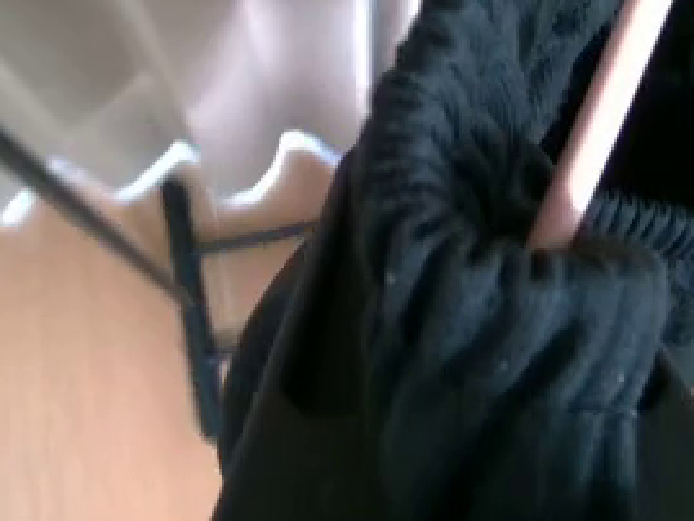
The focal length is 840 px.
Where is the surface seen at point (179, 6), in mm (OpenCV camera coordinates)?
(-166, -253, 828)

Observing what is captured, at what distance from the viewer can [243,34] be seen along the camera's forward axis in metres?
0.98

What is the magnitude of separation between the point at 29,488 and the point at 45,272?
1.071 feet

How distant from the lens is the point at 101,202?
137.3 cm

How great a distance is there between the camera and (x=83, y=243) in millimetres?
1370

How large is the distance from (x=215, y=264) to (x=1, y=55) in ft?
1.77

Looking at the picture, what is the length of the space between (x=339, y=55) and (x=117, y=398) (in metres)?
0.63

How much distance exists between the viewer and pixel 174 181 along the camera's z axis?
1371mm

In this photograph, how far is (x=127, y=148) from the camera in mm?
1227

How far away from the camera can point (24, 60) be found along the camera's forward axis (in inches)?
35.24

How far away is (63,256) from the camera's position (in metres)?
1.36

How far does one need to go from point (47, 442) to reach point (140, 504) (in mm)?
169

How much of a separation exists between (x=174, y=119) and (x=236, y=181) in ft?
0.76

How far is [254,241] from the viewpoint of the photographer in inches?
53.26

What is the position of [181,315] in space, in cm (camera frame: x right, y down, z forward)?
(-25.3, 8.2, 131.8)

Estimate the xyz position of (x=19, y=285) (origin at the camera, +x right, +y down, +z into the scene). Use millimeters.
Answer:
(-515, 36, 1355)

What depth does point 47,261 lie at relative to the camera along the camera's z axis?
1.36m
